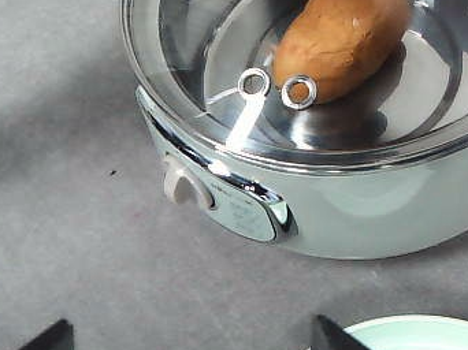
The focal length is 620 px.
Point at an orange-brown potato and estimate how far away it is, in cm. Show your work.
Location: (342, 32)
Edge pixels: (303, 9), (376, 72)
Size in the image = sqrt((376 - 303)**2 + (72 - 9)**2) = 96 px
True size ~ 5.8 cm
Depth = focal length * true size / size in the image = 620 * 5.8 / 96 = 37.5 cm
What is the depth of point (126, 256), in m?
0.44
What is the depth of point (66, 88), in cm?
52.0
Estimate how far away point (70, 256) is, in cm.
45.1
